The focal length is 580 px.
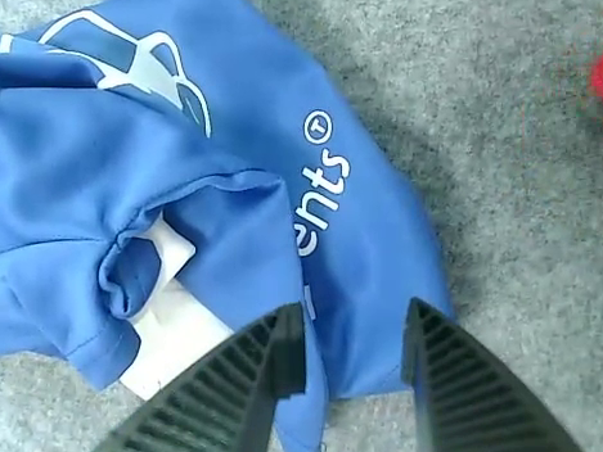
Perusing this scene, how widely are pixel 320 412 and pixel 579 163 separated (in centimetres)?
14.5

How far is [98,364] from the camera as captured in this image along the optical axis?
0.19m

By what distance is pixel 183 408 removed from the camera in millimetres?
97

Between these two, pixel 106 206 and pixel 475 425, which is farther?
pixel 106 206

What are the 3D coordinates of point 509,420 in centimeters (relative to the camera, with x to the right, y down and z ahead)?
(3.3, 3.1, 9.0)

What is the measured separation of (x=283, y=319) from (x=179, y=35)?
5.49 inches

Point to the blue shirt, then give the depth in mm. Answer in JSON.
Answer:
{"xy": [84, 168], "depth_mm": 190}

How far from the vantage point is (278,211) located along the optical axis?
0.668 feet

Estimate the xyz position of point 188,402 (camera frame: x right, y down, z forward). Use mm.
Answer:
(-19, 30, 99)

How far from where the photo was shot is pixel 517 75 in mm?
237

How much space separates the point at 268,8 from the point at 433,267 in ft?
0.45

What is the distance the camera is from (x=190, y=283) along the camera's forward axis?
0.21 meters

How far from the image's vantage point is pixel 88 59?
0.662 ft

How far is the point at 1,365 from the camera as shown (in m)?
0.29

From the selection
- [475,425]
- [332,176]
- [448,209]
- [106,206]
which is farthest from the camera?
[448,209]

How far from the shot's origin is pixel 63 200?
0.611 ft

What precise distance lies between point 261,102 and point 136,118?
49 mm

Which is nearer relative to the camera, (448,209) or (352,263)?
(352,263)
